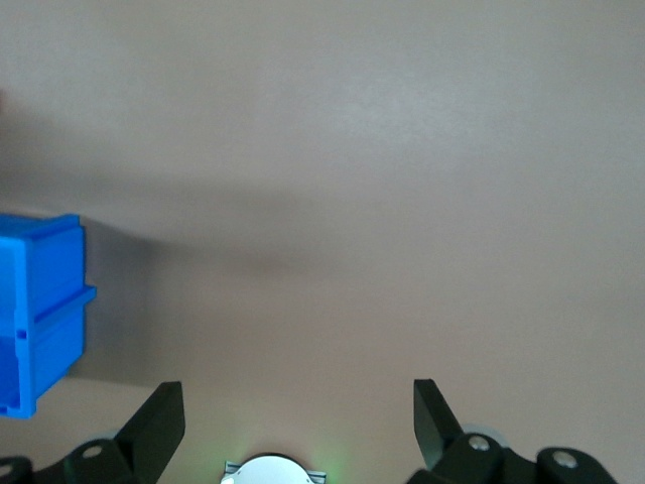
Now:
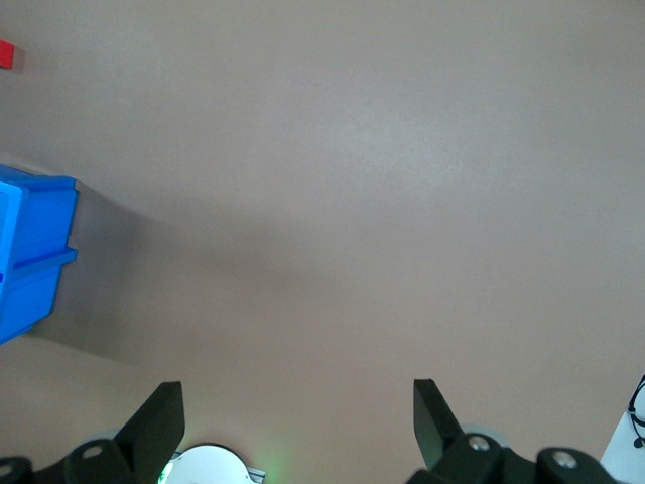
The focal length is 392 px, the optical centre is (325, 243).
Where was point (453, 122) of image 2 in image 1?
[466, 81]
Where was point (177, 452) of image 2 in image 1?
[234, 465]
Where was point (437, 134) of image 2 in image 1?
[451, 97]
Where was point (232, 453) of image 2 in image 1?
[290, 460]
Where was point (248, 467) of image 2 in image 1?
[307, 470]
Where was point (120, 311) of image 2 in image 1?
[151, 339]
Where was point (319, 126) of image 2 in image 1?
[321, 112]
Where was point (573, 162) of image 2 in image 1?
[610, 101]
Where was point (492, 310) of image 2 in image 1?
[537, 276]
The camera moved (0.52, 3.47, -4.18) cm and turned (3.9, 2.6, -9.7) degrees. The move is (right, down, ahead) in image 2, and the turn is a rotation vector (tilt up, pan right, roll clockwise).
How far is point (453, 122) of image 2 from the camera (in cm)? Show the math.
Same point in image 1: (466, 81)
Lens distortion: small
With the camera's turn undone = (466, 81) rotated by (-3.9, -2.6, 9.7) degrees = (465, 137)
Shift in y = 137 - 122 = 15 px
Pixels from centre = 137 - 243 = -106 px
Depth = (focal length * move down - pixels from centre * move ahead) / shift = (392 * 3.47 - (-106) * (-4.18)) / 15 = (1360.24 - 443.08) / 15 = 917.16 / 15 = 61.1 cm
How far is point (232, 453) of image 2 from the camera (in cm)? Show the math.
Same point in image 1: (290, 460)
Lens distortion: small
With the camera's turn undone = (290, 460) rotated by (-3.9, -2.6, 9.7) degrees = (230, 487)
Shift in y = 487 - 453 = 34 px
Pixels from centre = 487 - 243 = 244 px
Depth = (focal length * move down - pixels from centre * move ahead) / shift = (392 * 3.47 - 244 * (-4.18)) / 34 = (1360.24 - (-1019.92)) / 34 = 2380.16 / 34 = 70.0 cm
